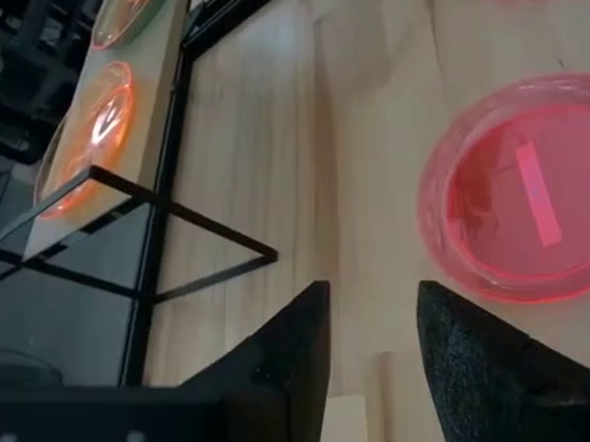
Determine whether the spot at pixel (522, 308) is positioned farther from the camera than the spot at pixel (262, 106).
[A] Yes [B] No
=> B
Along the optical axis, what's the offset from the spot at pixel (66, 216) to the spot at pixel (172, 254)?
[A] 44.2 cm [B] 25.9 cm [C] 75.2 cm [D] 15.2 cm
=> D
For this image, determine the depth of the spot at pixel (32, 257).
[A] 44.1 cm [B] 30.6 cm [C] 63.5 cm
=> A
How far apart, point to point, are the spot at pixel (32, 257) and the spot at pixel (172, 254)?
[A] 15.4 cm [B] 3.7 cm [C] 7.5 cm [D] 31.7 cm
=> A
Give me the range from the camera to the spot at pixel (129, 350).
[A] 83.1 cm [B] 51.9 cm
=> B
